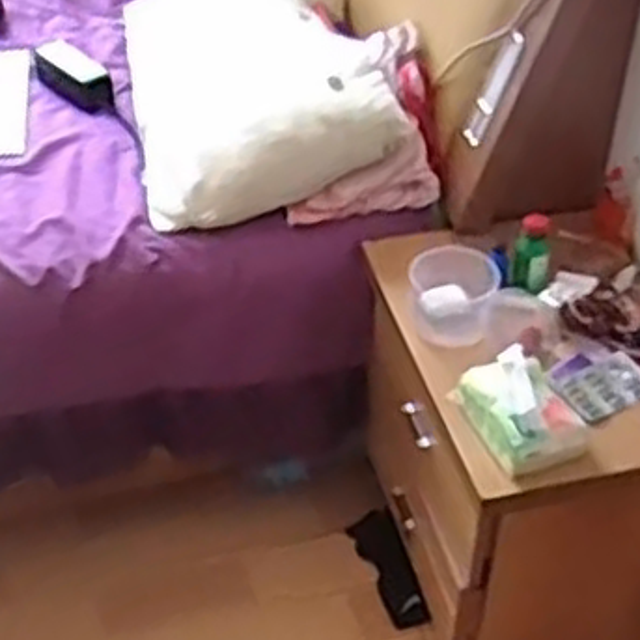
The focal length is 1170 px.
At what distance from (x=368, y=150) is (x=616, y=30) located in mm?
327

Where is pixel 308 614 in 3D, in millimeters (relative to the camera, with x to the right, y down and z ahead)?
(-16, 411, 1620)

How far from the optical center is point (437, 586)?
4.777ft

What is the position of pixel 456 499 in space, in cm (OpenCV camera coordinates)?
(15.9, 20.9, 135.3)

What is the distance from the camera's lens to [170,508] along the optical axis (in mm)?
1675

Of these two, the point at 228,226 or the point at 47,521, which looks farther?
the point at 47,521

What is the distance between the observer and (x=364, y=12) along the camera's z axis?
6.205 ft

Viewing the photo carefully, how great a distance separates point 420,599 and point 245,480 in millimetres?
312

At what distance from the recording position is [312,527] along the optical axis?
1.688m

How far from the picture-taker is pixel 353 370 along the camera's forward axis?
5.455 feet

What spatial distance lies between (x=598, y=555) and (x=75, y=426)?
0.716 metres

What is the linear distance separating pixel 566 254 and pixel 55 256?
0.627 metres

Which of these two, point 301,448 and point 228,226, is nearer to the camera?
point 228,226

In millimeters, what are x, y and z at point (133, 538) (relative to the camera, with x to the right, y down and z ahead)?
(-260, 307, 1657)

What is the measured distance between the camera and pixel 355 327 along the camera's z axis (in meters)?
1.622

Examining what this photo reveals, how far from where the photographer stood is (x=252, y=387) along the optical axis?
161.7 centimetres

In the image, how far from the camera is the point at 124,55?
1769mm

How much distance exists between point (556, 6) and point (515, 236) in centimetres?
27.0

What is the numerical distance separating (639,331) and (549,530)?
307mm

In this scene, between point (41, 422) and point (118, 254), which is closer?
point (118, 254)

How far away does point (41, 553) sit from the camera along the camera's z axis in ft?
5.318
